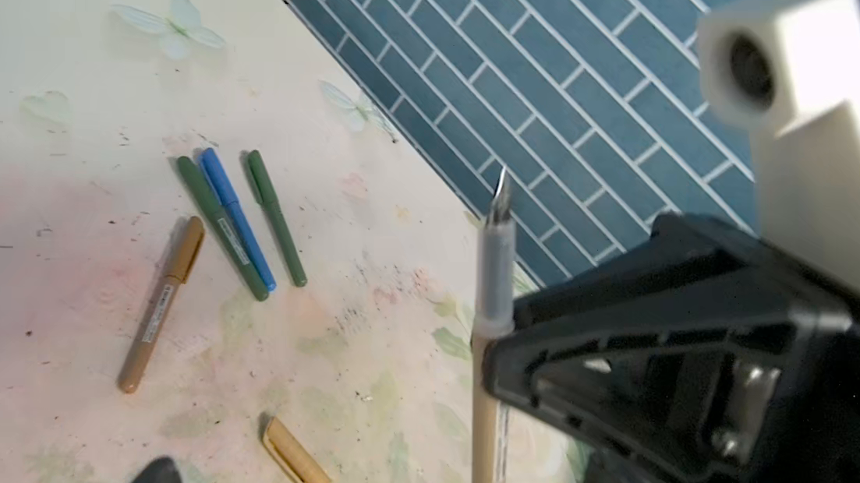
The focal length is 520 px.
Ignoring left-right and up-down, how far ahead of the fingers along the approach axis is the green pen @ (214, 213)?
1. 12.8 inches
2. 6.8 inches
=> 1
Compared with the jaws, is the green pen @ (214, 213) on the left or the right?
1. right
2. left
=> 2
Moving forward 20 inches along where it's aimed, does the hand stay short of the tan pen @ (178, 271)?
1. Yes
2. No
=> 2
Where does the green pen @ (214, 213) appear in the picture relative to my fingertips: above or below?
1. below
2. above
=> 2
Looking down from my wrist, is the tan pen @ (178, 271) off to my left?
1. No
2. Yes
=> 2
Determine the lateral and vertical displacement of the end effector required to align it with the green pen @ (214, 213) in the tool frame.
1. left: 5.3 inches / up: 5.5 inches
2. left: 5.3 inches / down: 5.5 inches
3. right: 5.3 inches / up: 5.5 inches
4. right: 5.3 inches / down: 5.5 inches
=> 2
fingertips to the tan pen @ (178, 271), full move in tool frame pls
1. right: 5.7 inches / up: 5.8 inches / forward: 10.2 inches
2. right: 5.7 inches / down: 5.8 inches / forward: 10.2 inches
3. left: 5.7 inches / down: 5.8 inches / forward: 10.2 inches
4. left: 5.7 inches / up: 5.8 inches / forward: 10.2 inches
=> 3
